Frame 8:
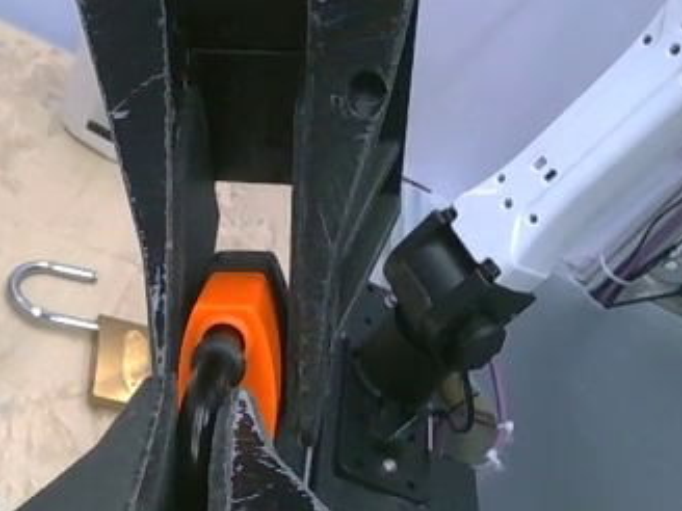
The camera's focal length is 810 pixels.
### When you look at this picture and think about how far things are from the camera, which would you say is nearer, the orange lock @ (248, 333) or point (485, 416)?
The orange lock @ (248, 333)

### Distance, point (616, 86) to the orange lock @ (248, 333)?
38.1 centimetres

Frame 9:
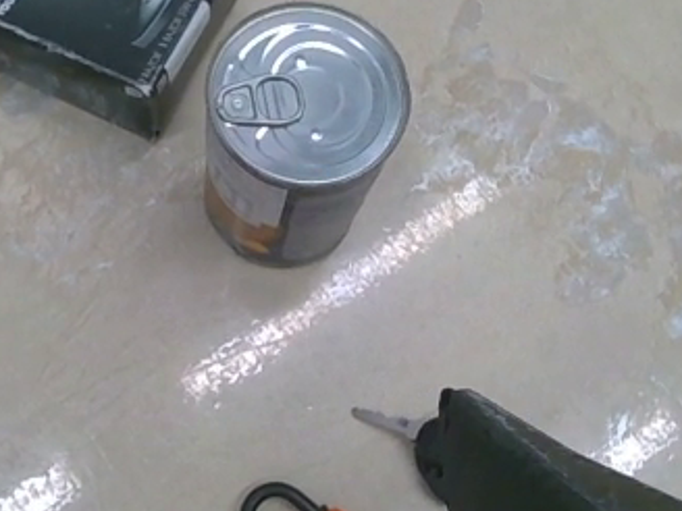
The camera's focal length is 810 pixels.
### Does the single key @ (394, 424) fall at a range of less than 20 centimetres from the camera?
No

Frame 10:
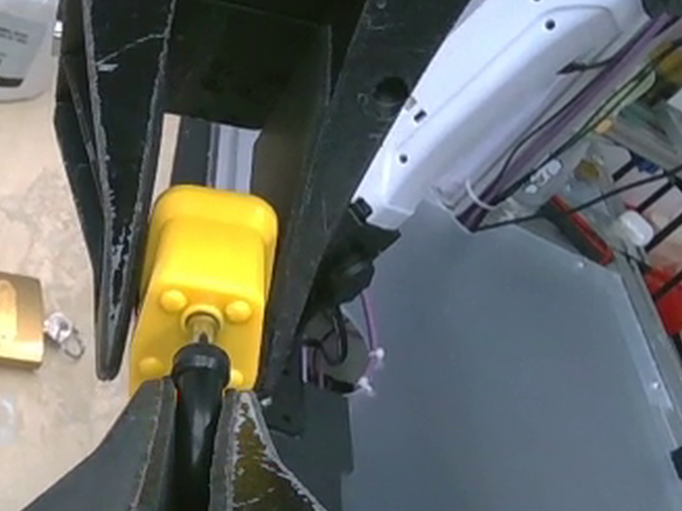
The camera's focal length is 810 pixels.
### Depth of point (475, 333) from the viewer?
77.4 centimetres

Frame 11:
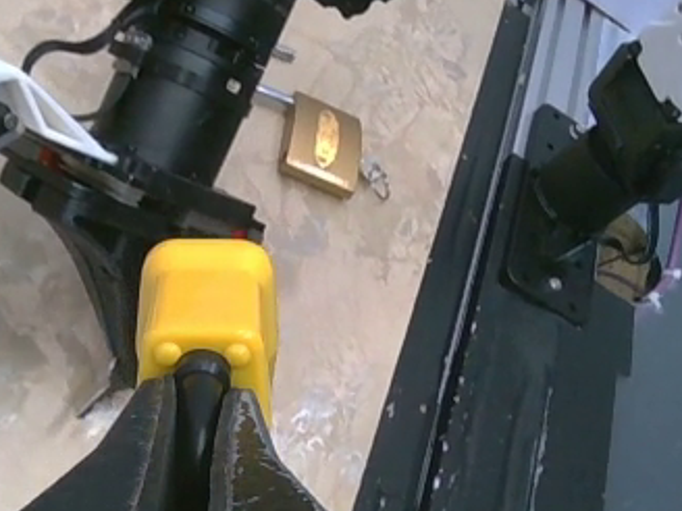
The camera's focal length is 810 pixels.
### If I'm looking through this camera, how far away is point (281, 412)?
42.9 centimetres

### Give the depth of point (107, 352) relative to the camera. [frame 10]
18.2 centimetres

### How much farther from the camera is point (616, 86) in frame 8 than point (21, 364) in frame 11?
11.1 centimetres

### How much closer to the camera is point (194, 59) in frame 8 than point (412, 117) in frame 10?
30.8 centimetres

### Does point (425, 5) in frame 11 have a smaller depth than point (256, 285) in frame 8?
No

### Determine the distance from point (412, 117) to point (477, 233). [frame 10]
41.7 centimetres

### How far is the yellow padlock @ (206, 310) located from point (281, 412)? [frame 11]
28.9 centimetres

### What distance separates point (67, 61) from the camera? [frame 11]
47.1 centimetres

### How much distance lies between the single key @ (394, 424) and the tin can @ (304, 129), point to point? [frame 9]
14.9 centimetres

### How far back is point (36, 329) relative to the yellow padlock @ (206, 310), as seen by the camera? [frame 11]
23.0 centimetres

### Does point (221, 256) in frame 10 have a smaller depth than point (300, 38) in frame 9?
Yes

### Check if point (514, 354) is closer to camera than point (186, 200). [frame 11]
No

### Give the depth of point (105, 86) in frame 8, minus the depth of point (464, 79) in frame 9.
-26.2 centimetres

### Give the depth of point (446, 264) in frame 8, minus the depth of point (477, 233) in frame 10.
-37.2 centimetres

